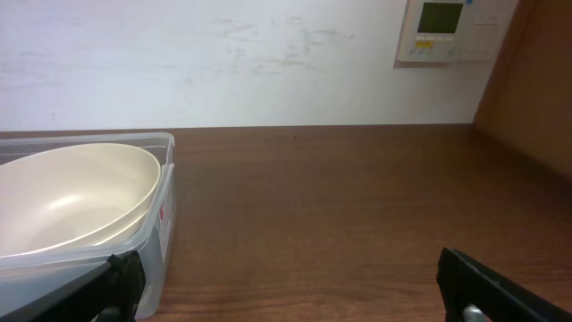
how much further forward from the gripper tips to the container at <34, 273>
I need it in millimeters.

63 millimeters.

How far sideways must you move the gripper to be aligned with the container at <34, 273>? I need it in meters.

0.158 meters left.

